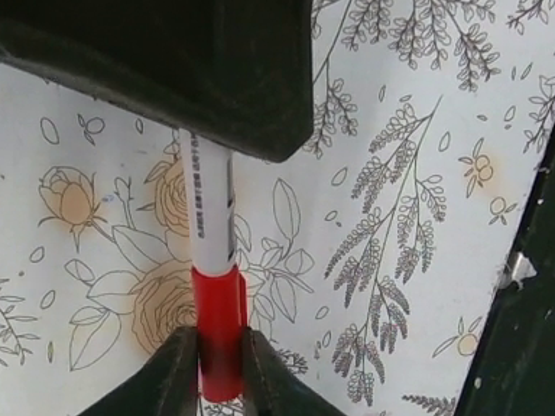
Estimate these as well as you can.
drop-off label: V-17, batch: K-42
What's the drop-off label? V-17
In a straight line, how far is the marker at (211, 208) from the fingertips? 45 mm
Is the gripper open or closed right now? Looks closed on something
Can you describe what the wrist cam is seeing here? A white marker with a red cap is at the gripper's dark fingertips, with its far end hidden behind a large black part of the gripper or camera mount. Below is a white surface printed with line-drawn flowers and leafy sprigs, with some orange tinting. A dark edge runs down the right side.
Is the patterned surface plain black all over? No
